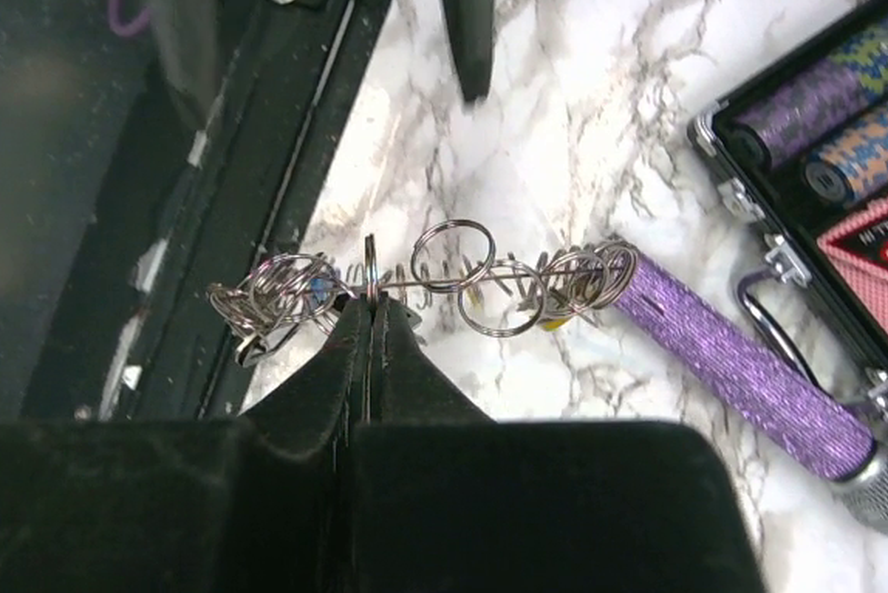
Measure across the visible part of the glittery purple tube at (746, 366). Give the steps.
Physical span: about 4.0 cm
Opposite edges: (720, 399), (763, 346)
Apparent span = sqrt((763 - 720)^2 + (399 - 346)^2) = 68 px
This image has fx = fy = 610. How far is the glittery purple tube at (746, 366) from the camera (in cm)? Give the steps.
Distance = focal length * physical span / apparent span = 610 * 4.0 / 68 = 35.9 cm
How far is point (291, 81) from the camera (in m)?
0.439
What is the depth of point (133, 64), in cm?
44.7
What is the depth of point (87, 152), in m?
0.444
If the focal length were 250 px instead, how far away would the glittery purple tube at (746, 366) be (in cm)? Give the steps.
Distance = focal length * physical span / apparent span = 250 * 4.0 / 68 = 14.7 cm
